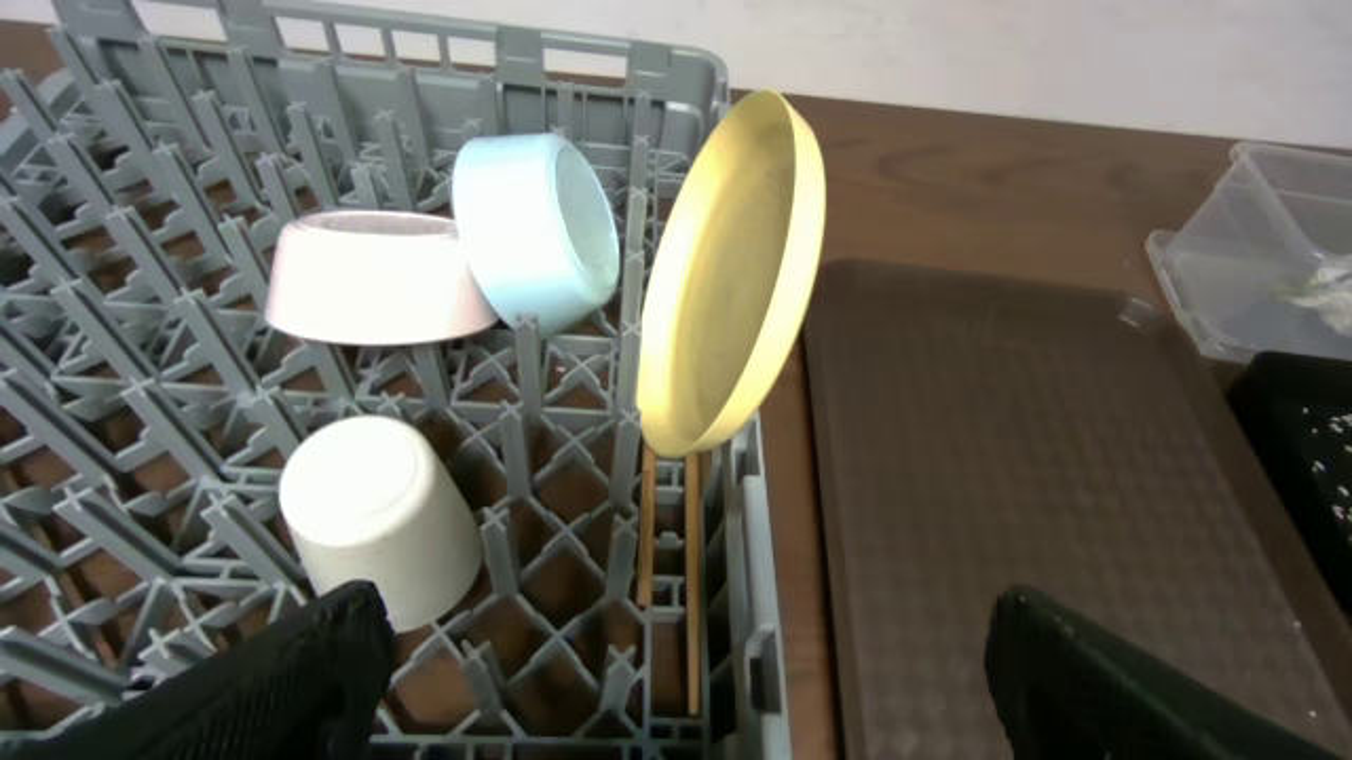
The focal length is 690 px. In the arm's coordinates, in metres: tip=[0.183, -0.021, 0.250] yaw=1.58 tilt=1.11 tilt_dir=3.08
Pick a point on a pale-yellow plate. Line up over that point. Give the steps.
Pale-yellow plate: pixel (740, 252)
Where the gripper would land: below the image
Error right in the image ≈ 0.052 m
Error up in the image ≈ 0.246 m
Image right, in the arm's axes = (cos(yaw), sin(yaw)) = (cos(1.58), sin(1.58)) = (-0.009, 1.000)
Image up, in the arm's axes = (-sin(yaw), cos(yaw)) = (-1.000, -0.009)
Move = error right × image right + error up × image up = 0.052 × (-0.009, 1.000) + 0.246 × (-1.000, -0.009) = (-0.246, 0.050) m
New position = tip + move = (0.183, -0.021) + (-0.246, 0.050) = (-0.063, 0.029) m
Distance to move = √((-0.246)² + 0.050²) = 0.251 m
Lined up already (within 0.02 m)? 0.251 ≥ 0.02, so no
